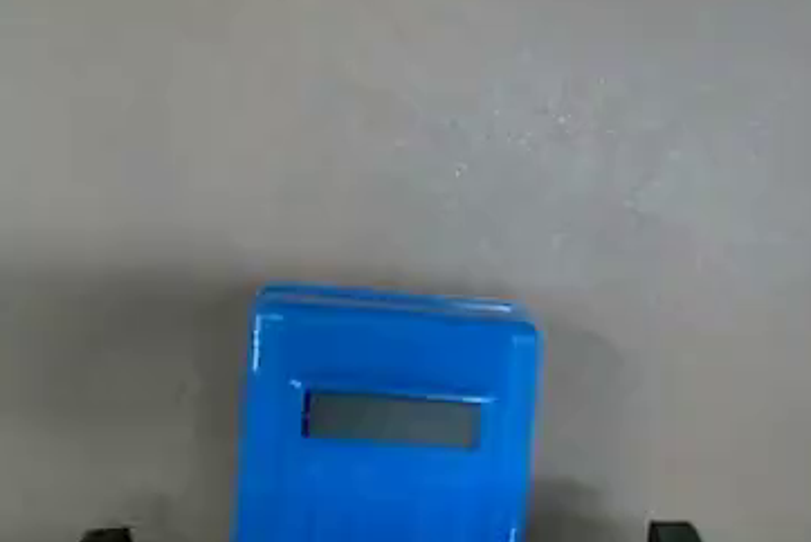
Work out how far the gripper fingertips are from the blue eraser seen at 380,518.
Around 0.006 metres.
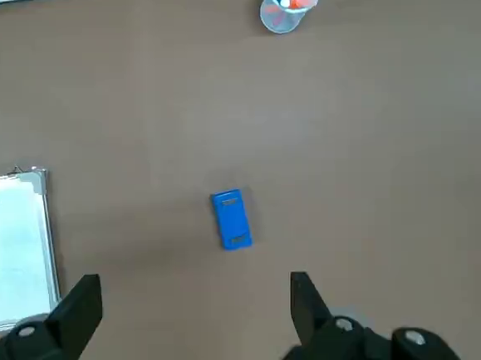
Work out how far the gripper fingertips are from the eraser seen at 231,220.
Around 0.447 metres.
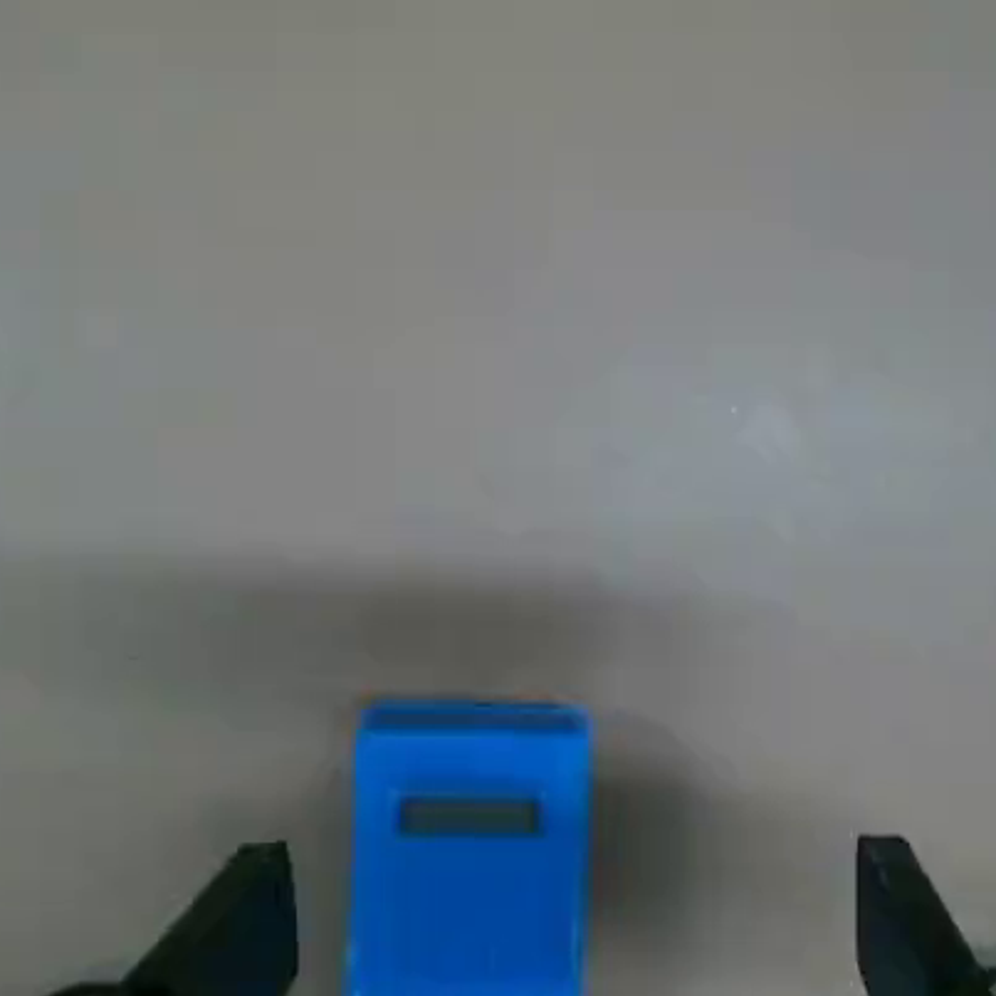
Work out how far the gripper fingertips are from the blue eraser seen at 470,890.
Around 0.067 metres.
